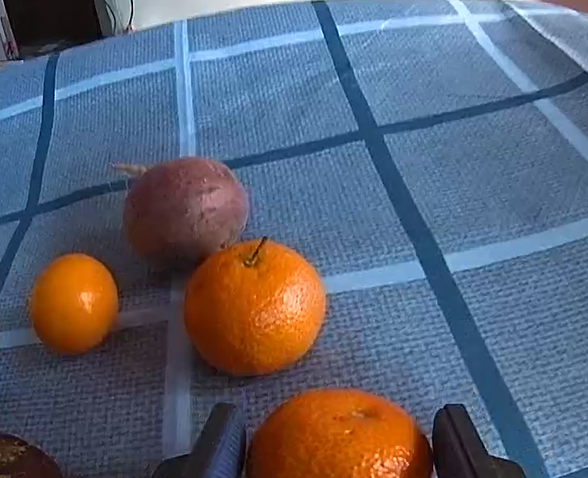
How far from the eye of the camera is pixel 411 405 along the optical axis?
0.483 feet

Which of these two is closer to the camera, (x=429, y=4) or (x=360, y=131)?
(x=360, y=131)

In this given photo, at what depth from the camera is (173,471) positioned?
87 millimetres

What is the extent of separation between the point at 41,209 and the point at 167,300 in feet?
0.426

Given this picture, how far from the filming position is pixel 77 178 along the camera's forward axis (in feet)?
0.928

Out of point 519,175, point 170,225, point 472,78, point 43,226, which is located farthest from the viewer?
point 472,78

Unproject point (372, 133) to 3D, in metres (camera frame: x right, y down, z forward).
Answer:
(0.042, -0.059, 0.268)

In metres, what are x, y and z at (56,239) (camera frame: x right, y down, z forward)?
(-0.127, -0.002, 0.244)

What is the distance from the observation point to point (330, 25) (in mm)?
328

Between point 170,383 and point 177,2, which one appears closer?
point 170,383

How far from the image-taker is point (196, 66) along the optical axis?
0.320 meters

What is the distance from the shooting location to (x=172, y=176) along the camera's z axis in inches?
7.50

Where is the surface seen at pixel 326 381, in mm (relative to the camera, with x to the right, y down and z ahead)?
(10, 47, 159)

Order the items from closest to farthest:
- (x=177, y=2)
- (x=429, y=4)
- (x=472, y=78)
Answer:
(x=472, y=78) < (x=429, y=4) < (x=177, y=2)

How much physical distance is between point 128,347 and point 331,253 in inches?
3.62

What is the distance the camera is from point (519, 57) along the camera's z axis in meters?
0.290

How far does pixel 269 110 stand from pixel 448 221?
13.7 centimetres

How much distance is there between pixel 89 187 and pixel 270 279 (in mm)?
173

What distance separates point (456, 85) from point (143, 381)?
0.241 m

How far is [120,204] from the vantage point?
0.849 feet

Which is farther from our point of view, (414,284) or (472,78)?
(472,78)

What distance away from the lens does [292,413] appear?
109 millimetres

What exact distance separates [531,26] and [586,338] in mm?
256
